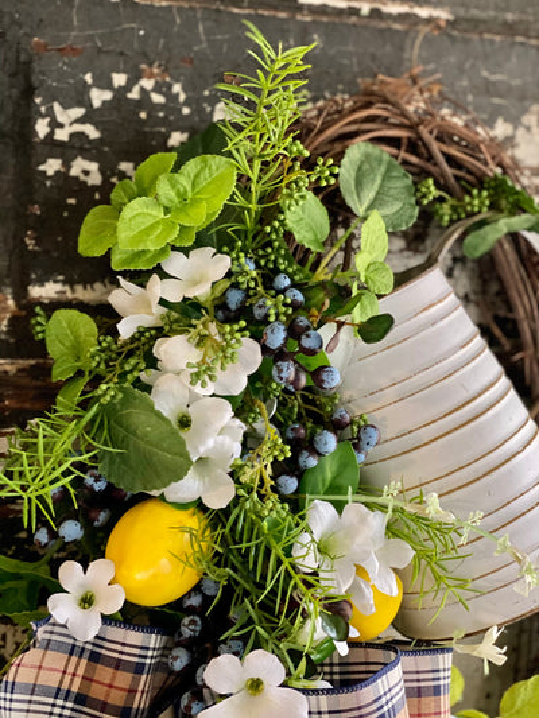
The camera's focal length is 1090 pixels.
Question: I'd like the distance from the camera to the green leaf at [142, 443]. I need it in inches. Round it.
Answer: 23 inches

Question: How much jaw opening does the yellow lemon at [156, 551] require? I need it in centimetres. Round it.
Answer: 5 centimetres

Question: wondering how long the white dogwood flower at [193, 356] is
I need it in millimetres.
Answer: 55 millimetres

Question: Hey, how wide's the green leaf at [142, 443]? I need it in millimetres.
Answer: 45 millimetres

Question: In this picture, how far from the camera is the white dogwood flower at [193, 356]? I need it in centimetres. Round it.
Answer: 58 centimetres

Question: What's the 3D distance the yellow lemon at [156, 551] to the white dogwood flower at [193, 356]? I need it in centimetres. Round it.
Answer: 11 centimetres

